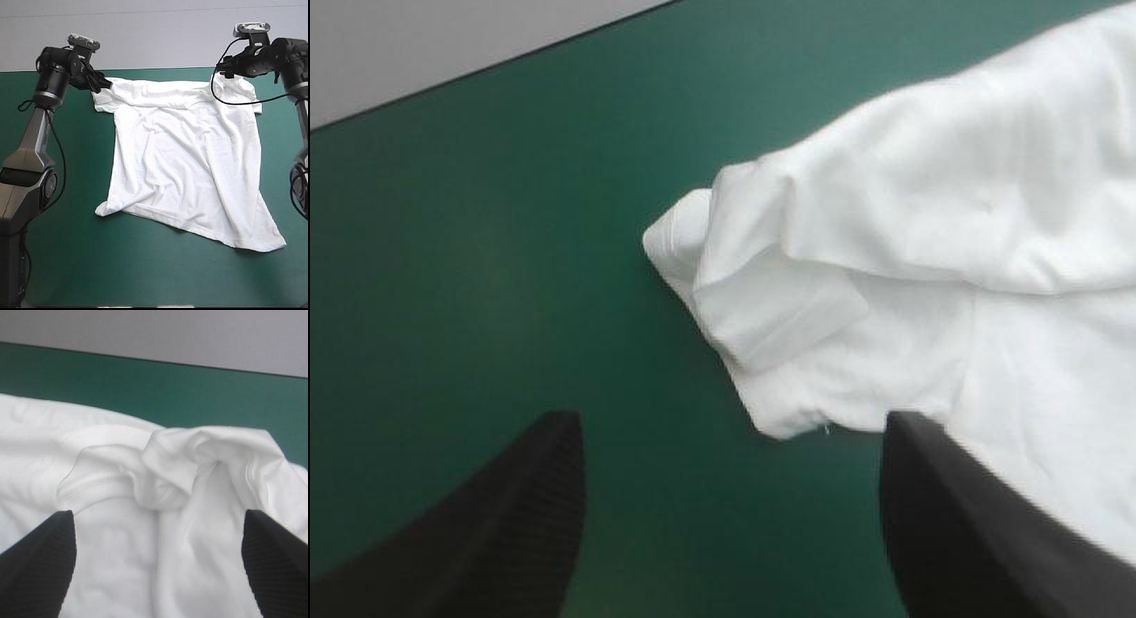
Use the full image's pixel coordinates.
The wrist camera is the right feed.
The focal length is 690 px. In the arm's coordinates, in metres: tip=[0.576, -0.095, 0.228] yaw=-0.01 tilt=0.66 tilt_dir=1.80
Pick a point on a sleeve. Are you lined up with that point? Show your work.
Sleeve: at (778, 327)
Spot straight below the gripper: (804, 463)
Gap right in the image ≈ -0.005 m
Gap up in the image ≈ 0.047 m
Image right, in the arm's axes = (cos(yaw), sin(yaw)) = (cos(-0.01), sin(-0.01)) = (1.000, -0.010)
Image up, in the arm's axes = (-sin(yaw), cos(yaw)) = (0.010, 1.000)
Move = gap right × image right + gap up × image up = -0.005 × (1.000, -0.010) + 0.047 × (0.010, 1.000) = (-0.005, 0.047) m
Target = tip + move = (0.576, -0.095) + (-0.005, 0.047) = (0.571, -0.048) m
Length of the move = √((-0.005)² + 0.047²) = 0.047 m
Lined up (within 0.02 m)? 0.047 ≥ 0.02, so no
